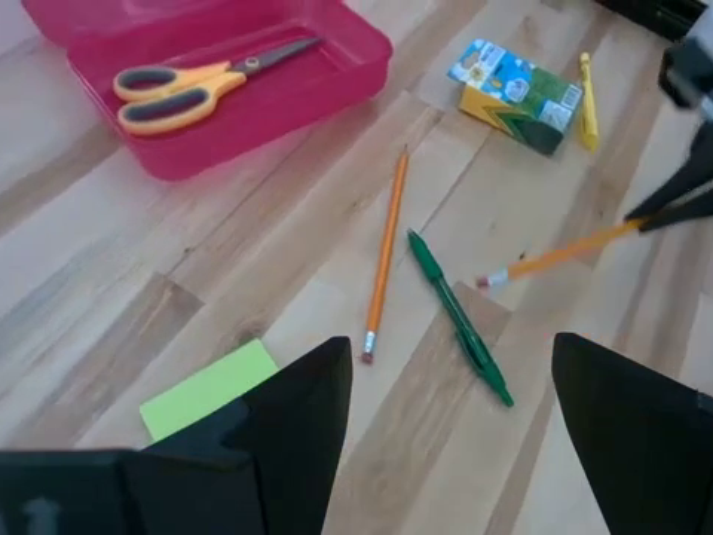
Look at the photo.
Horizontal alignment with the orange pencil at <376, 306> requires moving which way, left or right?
left
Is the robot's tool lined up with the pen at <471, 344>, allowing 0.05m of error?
nope
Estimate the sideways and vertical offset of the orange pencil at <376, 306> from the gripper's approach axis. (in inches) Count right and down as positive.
(-1.2, 3.2)
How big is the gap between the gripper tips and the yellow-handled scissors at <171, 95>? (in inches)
14.3
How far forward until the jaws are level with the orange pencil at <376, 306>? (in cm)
21.1
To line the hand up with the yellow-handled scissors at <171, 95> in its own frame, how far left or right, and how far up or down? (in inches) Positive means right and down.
(-7.7, -2.3)
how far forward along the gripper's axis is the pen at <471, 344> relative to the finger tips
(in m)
0.199
